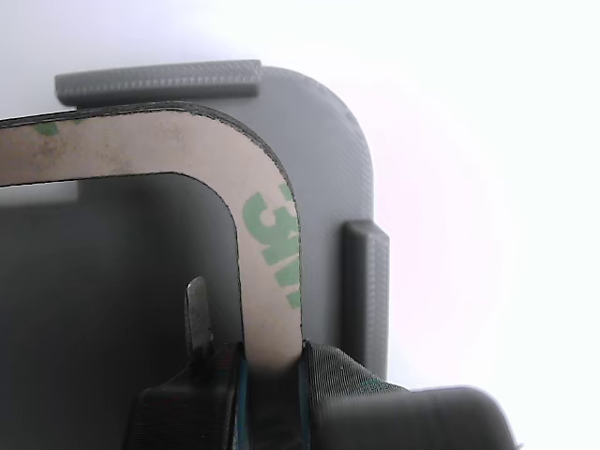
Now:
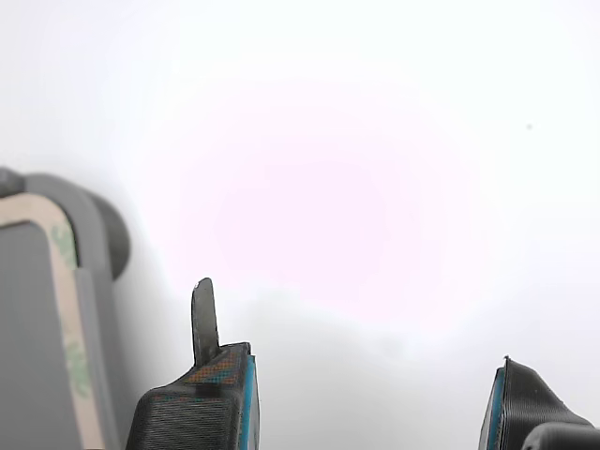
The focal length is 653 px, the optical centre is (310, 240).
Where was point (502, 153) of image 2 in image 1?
out of view
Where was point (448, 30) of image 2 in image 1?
out of view
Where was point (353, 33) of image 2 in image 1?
out of view
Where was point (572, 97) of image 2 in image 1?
out of view
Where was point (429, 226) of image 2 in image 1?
out of view
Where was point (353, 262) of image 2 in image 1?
[576, 225]
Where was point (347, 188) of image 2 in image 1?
[585, 147]
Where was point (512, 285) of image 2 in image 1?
out of view
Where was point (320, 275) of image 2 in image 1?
[544, 234]
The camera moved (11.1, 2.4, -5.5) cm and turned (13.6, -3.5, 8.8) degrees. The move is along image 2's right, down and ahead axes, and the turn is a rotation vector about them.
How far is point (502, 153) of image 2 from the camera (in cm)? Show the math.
In image 1: out of view, so can't triangulate
Depth by eye ≈ 30.1 cm
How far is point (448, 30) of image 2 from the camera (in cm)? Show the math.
In image 1: out of view, so can't triangulate
Depth by eye ≈ 30.2 cm
